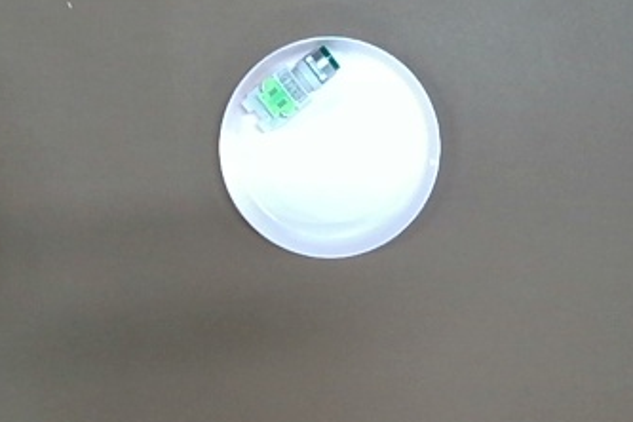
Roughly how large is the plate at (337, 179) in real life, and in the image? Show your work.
Actual size ≈ 18.3 cm
Opposite edges: (251, 225), (407, 69)
Size in pixels = √((407 - 251)² + (225 - 69)²) = 221 px
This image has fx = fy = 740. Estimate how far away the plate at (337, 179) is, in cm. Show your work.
Depth = focal length × actual size / size in pixels = 740 × 18.3 / 221 = 61.3 cm
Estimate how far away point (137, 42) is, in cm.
62.2
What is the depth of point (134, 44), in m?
0.62
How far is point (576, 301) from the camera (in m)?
0.64
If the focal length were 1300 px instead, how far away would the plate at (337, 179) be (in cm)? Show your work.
Depth = focal length × actual size / size in pixels = 1300 × 18.3 / 221 = 107.6 cm
